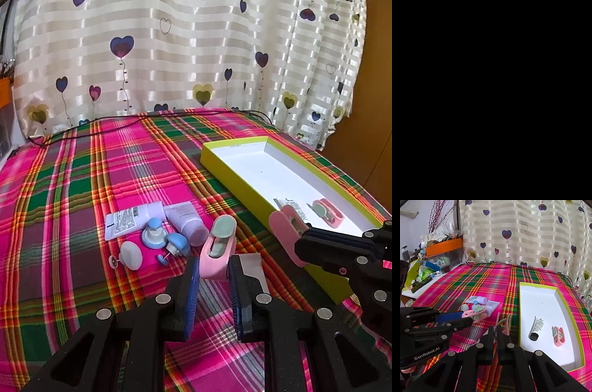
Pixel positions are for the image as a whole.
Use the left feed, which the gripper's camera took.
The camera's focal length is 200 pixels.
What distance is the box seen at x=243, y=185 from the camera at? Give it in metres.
0.233
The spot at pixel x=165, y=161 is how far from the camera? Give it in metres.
0.316
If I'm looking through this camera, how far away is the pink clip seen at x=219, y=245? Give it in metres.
0.129
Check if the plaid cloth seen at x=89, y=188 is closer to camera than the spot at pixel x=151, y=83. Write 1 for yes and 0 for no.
1
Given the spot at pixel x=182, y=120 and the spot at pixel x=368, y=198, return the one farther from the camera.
spot at pixel x=182, y=120
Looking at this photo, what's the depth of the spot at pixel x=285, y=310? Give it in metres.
0.064
